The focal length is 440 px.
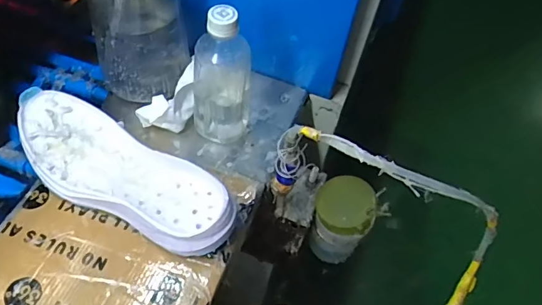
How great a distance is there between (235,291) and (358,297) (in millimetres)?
419

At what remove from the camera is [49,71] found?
2.115ft

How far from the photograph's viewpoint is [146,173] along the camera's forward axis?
48.8cm

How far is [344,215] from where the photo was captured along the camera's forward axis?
552 millimetres

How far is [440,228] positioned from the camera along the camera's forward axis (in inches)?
52.71

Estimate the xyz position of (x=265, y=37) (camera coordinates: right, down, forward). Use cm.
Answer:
(-0.7, -15.6, 59.6)

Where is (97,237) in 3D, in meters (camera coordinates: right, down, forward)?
(-0.183, 0.089, 0.465)

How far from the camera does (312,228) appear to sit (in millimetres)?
617

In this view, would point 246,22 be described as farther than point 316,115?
No

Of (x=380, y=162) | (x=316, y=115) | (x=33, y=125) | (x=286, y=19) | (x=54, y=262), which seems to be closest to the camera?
(x=380, y=162)

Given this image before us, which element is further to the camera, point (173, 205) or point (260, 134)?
point (260, 134)

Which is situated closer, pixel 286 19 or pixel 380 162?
pixel 380 162

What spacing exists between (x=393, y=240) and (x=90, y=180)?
111.1cm

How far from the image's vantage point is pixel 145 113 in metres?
0.547

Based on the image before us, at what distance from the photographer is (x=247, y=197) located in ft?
1.691

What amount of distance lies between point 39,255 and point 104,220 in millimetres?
71

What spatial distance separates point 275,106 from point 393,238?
930 millimetres

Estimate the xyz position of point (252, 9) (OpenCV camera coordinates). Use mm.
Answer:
(-24, -187, 571)

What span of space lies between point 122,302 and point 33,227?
13.1cm

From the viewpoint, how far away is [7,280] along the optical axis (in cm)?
43.2

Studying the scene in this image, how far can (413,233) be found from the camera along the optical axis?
139.2 cm

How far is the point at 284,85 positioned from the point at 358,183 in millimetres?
175

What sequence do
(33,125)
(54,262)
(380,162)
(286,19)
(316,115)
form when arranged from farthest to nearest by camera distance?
(316,115) → (286,19) → (33,125) → (54,262) → (380,162)
